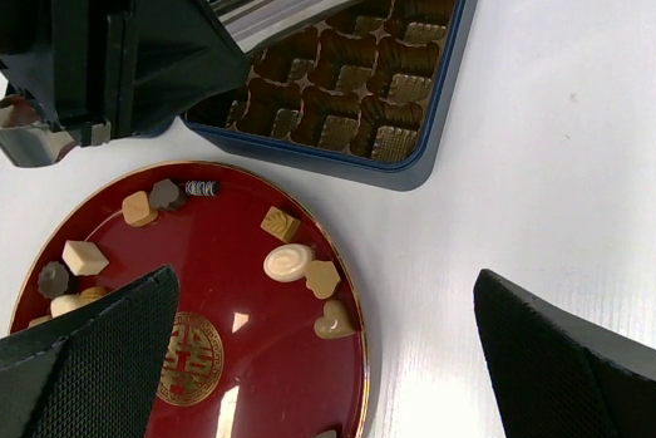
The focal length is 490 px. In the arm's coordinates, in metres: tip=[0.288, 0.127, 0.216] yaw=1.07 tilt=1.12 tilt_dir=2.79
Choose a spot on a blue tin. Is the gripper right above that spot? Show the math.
Blue tin: pixel (299, 148)
Spot straight below the gripper: (415, 309)
Error right in the picture ≈ -0.066 m
Error up in the picture ≈ 0.104 m
Picture right, in the arm's axes = (cos(yaw), sin(yaw)) = (cos(1.07), sin(1.07)) = (0.480, 0.877)
Picture up, in the arm's axes = (-sin(yaw), cos(yaw)) = (-0.877, 0.480)
Move = error right · picture right + error up · picture up = -0.066 · (0.480, 0.877) + 0.104 · (-0.877, 0.480) = (-0.123, -0.008) m
New position = tip + move = (0.288, 0.127) + (-0.123, -0.008) = (0.165, 0.119) m
Distance to move = √((-0.123)² + (-0.008)²) = 0.123 m
Lined up (within 0.02 m)? 0.123 ≥ 0.02, so no
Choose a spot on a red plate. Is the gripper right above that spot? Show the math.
Red plate: pixel (290, 384)
Spot straight below the gripper: (415, 309)
Error right in the picture ≈ -0.090 m
Error up in the picture ≈ -0.052 m
Picture right, in the arm's axes = (cos(yaw), sin(yaw)) = (cos(1.07), sin(1.07)) = (0.480, 0.877)
Picture up, in the arm's axes = (-sin(yaw), cos(yaw)) = (-0.877, 0.480)
Move = error right · picture right + error up · picture up = -0.090 · (0.480, 0.877) + (-0.052) · (-0.877, 0.480) = (0.002, -0.104) m
New position = tip + move = (0.288, 0.127) + (0.002, -0.104) = (0.290, 0.023) m
Distance to move = √(0.002² + (-0.104)²) = 0.104 m
Lined up (within 0.02 m)? 0.104 ≥ 0.02, so no
